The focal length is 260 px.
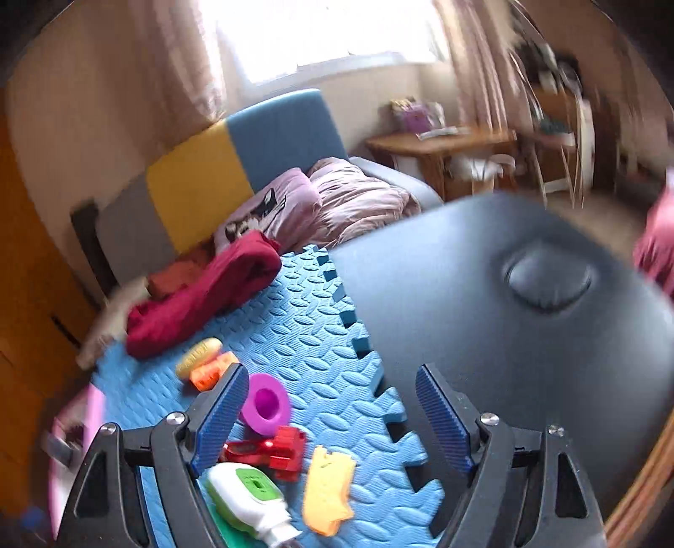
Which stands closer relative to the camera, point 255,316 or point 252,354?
point 252,354

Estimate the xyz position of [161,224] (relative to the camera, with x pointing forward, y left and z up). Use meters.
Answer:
(0.828, 0.664, 0.272)

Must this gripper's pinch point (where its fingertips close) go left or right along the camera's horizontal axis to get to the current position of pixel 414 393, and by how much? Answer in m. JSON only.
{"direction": "right", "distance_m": 0.073}

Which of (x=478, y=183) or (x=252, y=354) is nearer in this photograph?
(x=252, y=354)

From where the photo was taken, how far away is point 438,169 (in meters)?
0.755

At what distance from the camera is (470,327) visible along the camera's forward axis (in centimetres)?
25.1

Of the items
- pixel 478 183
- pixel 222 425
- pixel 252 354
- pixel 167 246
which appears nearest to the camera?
pixel 222 425

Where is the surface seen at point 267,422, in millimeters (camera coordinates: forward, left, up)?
(195, 54, -108)

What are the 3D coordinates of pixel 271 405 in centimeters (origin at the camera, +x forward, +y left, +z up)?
(21.4, 5.3, -10.0)

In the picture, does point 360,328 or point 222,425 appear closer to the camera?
point 222,425

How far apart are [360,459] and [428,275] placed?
24.1 cm

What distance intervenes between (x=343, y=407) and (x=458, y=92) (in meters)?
1.535

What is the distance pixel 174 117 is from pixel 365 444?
1.218 m

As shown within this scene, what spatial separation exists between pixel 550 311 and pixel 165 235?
1135 millimetres

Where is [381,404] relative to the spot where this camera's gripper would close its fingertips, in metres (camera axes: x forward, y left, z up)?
(0.078, -0.042, -0.058)

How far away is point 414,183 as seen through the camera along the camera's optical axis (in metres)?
0.591

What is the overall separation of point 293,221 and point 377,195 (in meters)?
0.193

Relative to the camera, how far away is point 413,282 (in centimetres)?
32.5

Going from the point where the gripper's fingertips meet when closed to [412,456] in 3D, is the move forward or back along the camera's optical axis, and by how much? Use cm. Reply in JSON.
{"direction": "forward", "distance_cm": 3.4}

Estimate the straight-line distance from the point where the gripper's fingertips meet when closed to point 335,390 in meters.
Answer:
0.114

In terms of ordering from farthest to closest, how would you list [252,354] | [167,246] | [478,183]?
[167,246], [478,183], [252,354]

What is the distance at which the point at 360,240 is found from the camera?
1.454 feet

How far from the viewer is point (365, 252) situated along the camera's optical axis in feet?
1.341

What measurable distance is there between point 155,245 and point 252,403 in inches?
37.89

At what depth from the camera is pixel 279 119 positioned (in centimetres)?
77.0

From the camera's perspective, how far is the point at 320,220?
55.4cm

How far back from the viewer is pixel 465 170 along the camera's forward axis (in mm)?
806
